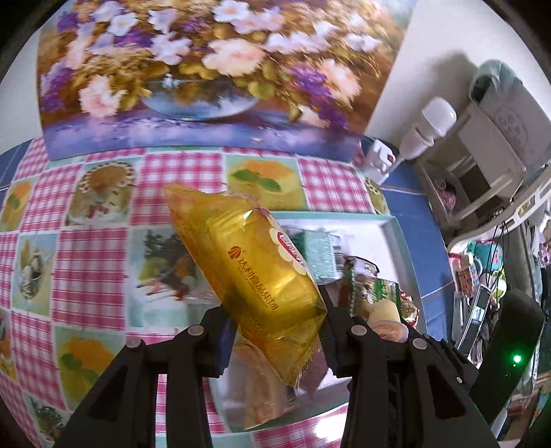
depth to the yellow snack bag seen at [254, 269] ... 8.3 centimeters
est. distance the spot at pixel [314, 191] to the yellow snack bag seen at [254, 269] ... 26.1 centimeters
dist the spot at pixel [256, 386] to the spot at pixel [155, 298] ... 13.8 centimeters
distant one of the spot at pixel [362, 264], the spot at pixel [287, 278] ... the spot at pixel [362, 264]
